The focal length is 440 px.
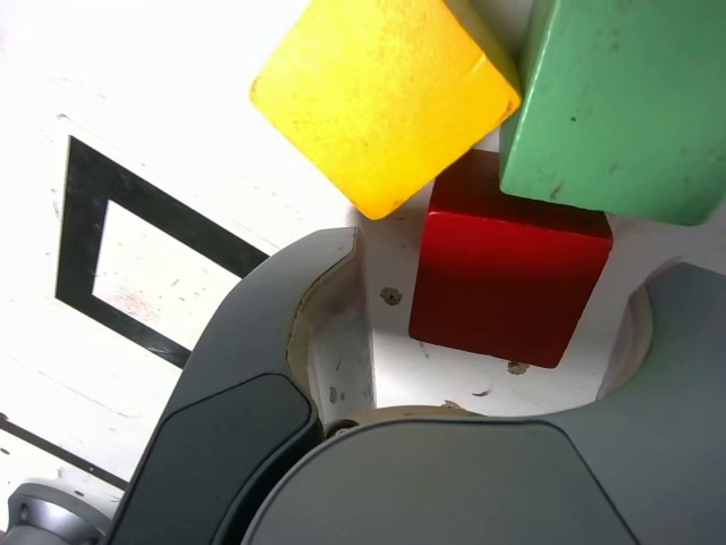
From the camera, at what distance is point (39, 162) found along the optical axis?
0.557 feet

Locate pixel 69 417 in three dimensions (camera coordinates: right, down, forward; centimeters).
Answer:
(-19.1, 9.5, 29.0)

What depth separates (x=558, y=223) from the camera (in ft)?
0.311

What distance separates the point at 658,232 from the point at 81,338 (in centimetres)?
26.1

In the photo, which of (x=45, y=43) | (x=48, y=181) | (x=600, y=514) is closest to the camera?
(x=600, y=514)

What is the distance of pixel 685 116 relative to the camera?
7.5 centimetres

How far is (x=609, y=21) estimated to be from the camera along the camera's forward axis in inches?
2.81

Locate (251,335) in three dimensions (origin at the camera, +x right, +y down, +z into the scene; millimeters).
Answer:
(-20, 12, 83)

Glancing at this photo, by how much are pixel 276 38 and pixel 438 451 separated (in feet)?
0.376

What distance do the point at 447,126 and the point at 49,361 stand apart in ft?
0.890

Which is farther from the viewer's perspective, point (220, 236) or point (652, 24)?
point (220, 236)

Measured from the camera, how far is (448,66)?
0.263 feet

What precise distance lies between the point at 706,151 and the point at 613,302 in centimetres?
7.6

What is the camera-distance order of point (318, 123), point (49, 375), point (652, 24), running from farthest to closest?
point (49, 375) > point (318, 123) > point (652, 24)

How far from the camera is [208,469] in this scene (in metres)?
0.062

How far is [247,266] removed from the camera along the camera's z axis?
0.174 m

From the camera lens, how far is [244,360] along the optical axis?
78mm

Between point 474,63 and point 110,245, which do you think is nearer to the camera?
point 474,63

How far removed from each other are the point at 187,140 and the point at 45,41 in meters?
0.052

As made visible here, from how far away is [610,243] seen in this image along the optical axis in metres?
0.091

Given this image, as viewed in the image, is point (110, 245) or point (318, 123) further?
point (110, 245)

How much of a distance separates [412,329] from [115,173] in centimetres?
12.6

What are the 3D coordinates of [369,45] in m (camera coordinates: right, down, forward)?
(0.002, -0.042, 0.081)
